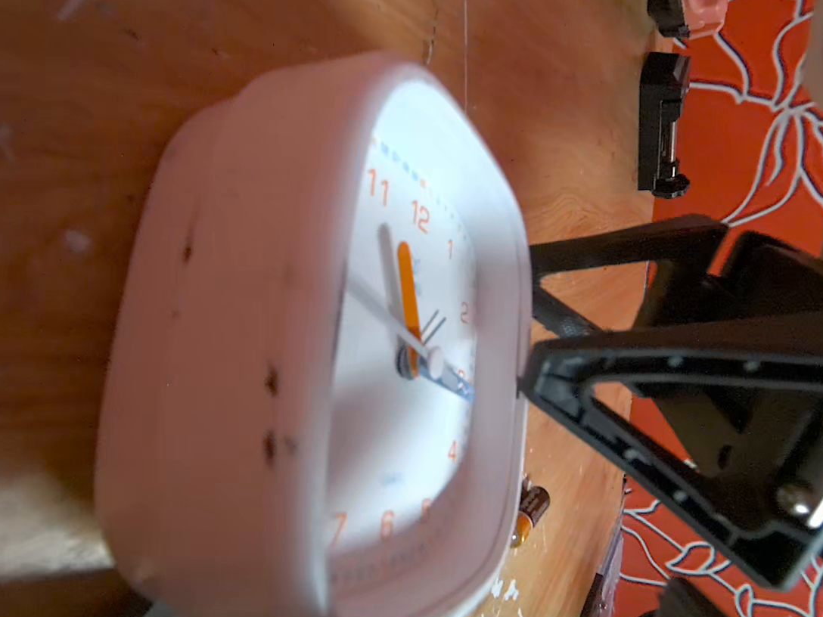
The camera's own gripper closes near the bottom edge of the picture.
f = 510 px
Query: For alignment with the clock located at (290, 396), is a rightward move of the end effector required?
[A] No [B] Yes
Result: A
